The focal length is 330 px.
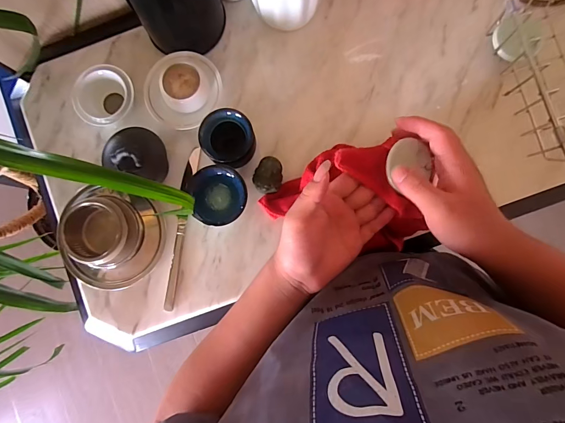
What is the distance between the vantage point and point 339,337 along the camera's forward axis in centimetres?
25.0

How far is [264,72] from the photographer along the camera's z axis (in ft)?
1.404

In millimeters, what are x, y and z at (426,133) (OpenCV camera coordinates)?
(126, -68, 296)

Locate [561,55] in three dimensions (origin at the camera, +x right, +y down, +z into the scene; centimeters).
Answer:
(33.0, -18.5, 40.8)

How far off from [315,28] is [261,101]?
11.6cm

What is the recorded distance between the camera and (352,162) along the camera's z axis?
0.311 m

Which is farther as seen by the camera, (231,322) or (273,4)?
(273,4)

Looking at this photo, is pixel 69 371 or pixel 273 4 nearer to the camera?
pixel 273 4

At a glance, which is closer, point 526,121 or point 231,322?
point 231,322

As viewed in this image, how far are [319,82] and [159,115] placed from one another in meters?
0.205

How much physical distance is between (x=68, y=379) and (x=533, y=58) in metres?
1.768

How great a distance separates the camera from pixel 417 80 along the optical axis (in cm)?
42.3

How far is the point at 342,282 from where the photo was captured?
0.325m

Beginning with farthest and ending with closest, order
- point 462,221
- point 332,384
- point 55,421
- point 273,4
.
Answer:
point 55,421, point 273,4, point 462,221, point 332,384

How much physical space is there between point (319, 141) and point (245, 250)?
0.167m

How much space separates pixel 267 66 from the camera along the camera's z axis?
42.9cm

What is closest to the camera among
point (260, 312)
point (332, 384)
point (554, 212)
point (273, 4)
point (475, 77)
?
point (332, 384)

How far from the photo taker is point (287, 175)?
1.354 ft

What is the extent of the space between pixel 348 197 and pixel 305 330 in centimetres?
13.0

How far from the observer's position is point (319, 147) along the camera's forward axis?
421 mm

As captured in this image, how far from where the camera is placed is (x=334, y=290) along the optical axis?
0.319 metres

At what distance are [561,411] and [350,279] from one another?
0.606ft

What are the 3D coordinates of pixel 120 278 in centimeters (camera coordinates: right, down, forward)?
(-21.0, 8.7, 41.6)
